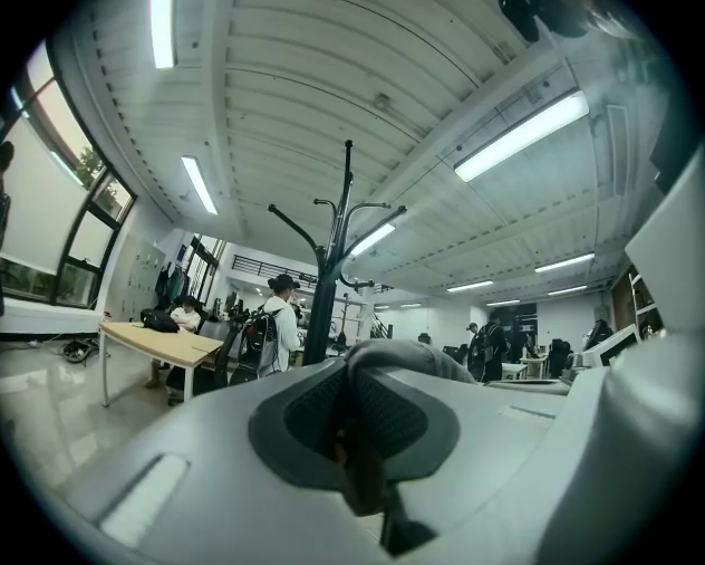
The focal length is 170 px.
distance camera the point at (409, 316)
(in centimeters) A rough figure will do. 503 centimeters.
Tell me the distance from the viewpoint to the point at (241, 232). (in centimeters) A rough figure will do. 302 centimeters.
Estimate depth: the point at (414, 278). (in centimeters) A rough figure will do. 455 centimeters.
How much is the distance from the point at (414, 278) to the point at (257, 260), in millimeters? 4736 millimeters.
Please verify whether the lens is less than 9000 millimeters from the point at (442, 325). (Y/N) Y.
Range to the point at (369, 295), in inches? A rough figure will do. 157 inches.
